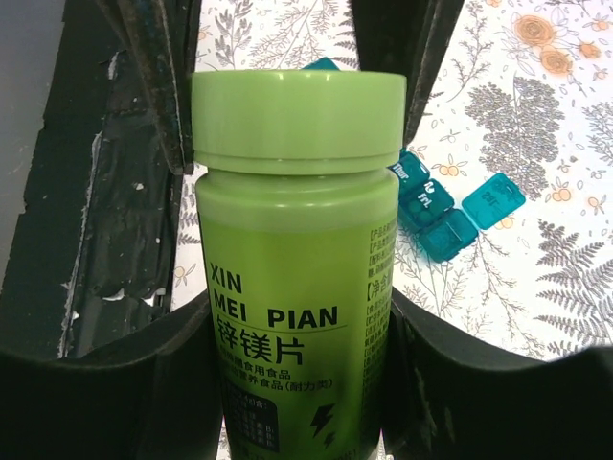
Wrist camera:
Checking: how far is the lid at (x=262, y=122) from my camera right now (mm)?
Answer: Roughly 67mm from the viewpoint.
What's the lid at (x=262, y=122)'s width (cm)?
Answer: roughly 1.8cm
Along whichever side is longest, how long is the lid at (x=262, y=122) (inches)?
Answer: My estimate is 1.7in.
